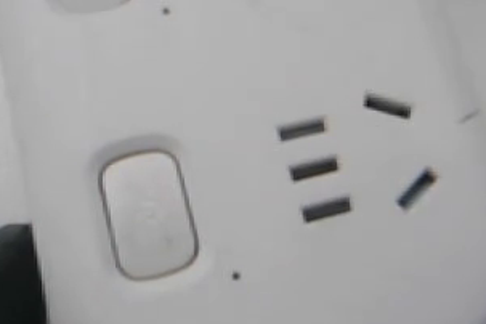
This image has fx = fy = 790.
<question>If I put my fingers on the left side of the power strip, from the camera's view, are they between the power strip and the switch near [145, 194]?</question>
<answer>yes</answer>
<question>If you walked around to the far side and faced the camera, would the switch be on your right or left relative to the power strip?</question>
<answer>right</answer>
